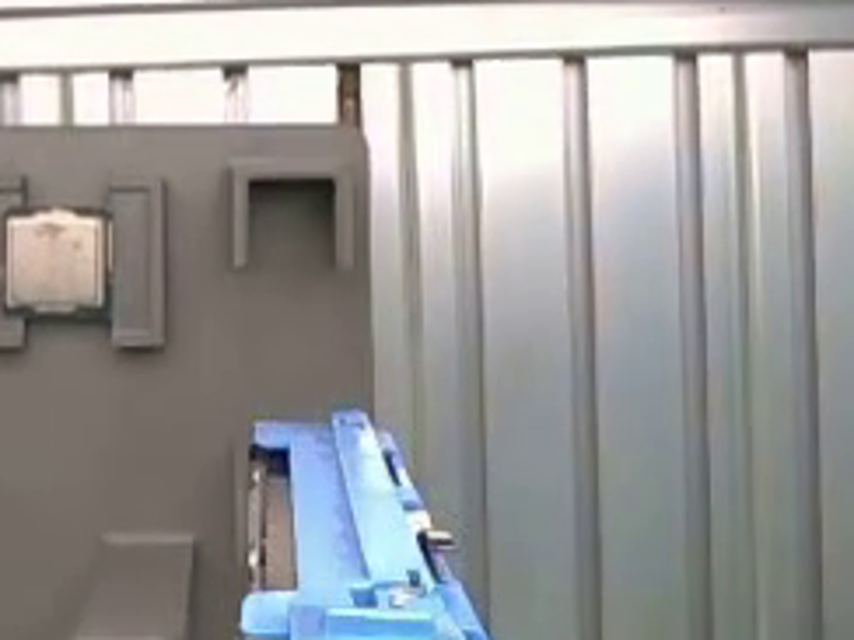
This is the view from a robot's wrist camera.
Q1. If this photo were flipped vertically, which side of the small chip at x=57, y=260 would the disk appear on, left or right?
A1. Right.

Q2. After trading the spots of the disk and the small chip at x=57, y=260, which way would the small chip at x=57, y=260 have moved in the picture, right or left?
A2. Right.

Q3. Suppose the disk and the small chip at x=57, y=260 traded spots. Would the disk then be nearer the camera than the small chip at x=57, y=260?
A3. No.

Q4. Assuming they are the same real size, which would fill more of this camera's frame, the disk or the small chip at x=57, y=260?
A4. The disk.

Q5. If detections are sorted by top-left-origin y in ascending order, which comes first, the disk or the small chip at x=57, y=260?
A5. The small chip.

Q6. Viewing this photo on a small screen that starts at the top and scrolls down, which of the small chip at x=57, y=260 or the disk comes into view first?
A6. The small chip.

